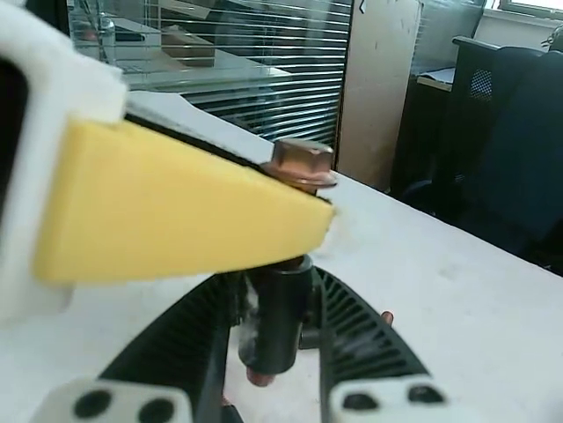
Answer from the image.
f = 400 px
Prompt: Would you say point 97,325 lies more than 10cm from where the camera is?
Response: Yes.

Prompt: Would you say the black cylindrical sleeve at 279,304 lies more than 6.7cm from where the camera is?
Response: Yes.

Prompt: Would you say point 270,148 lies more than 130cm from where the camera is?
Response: No.

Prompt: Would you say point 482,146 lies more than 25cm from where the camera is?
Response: Yes.

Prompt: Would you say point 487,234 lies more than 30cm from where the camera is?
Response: Yes.

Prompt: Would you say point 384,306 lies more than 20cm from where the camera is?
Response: Yes.

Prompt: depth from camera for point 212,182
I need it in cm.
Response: Looks like 6.6cm.

